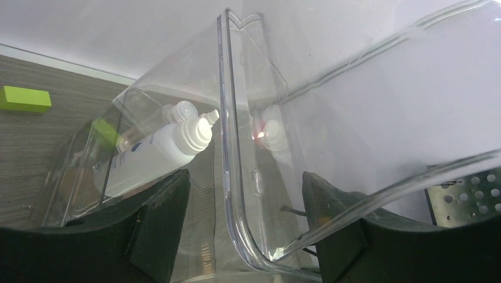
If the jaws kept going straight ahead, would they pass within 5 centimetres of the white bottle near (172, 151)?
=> no
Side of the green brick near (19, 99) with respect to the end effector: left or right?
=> left
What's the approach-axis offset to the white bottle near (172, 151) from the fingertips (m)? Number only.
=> 0.059
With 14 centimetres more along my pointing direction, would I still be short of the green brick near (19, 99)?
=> yes
